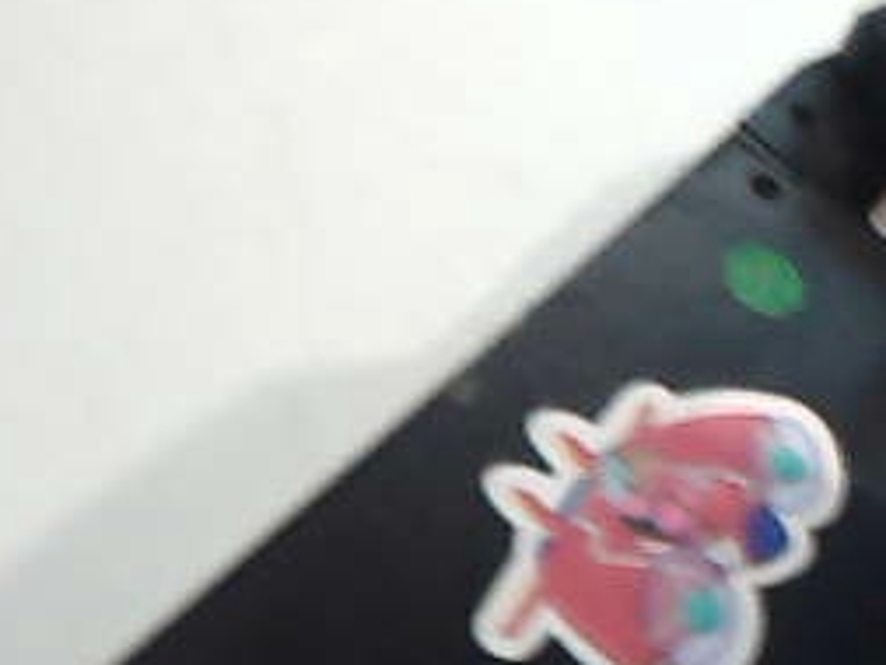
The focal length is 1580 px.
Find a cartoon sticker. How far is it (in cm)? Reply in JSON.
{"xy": [670, 509], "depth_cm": 17.4}
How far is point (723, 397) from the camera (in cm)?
18.3
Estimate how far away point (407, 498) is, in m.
0.163
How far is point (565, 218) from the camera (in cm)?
22.0
